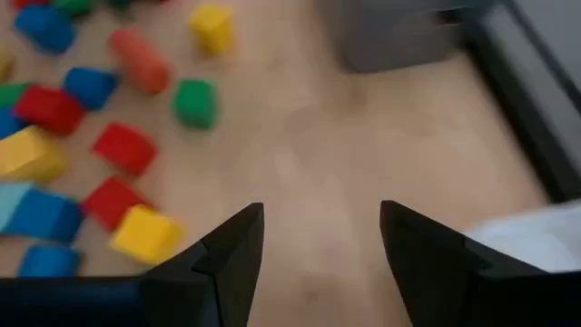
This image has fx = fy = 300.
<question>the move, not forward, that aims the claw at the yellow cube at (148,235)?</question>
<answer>Left: 10.5 centimetres and down: 5.5 centimetres</answer>
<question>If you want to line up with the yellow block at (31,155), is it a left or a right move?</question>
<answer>Left</answer>
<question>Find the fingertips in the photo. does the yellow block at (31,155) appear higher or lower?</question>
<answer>Higher</answer>
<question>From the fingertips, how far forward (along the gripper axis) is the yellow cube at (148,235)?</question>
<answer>6.7 centimetres</answer>
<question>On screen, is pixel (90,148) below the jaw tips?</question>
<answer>No</answer>
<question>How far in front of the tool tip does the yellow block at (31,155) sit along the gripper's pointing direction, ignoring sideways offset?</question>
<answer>10.5 centimetres</answer>
